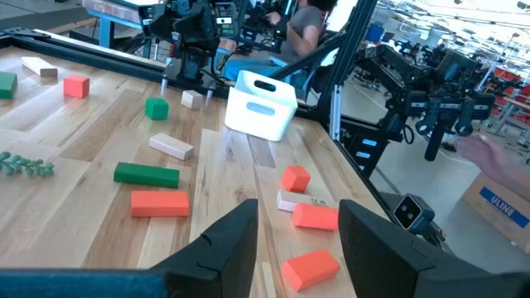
how far ahead along the gripper direction is the red block @ [312, 268]
Use inches. Reply in plain English.

6.2 in forward.

Should the gripper go up or down in the onboard camera view so it's aimed squarely at the red block @ [312, 268]? Reply in plain English.

It's down.

Distance from the jaw tips to the green bar @ [130, 174] along the approach axis, in inches? Reply in plain English.

About 9.0 in.

L/R offset to the green bar @ [130, 174] from the tips, in inches? Reply in plain English.

It's 7.5 in to the left.

In which lateral direction, left or right, does the red block @ [312, 268] sit relative to the gripper? Reply in plain English.

Right, as far as I can tell.

